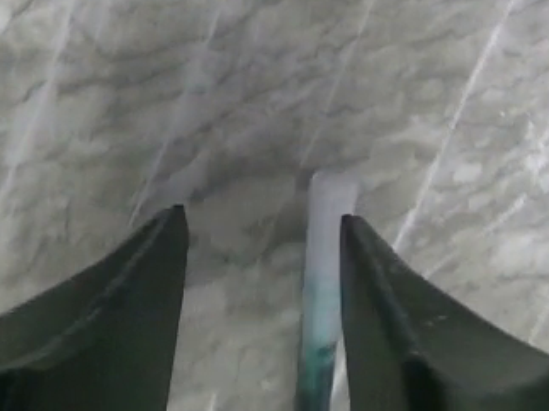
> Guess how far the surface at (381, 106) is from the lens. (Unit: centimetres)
It's about 16.7 centimetres away.
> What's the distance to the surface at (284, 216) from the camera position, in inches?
Maybe 6.7 inches.
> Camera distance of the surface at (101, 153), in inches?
It's roughly 5.7 inches from the lens.
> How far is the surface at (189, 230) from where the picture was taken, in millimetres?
Maybe 161 millimetres.
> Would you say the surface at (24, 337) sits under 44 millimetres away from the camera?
No.
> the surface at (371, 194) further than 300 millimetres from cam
No.
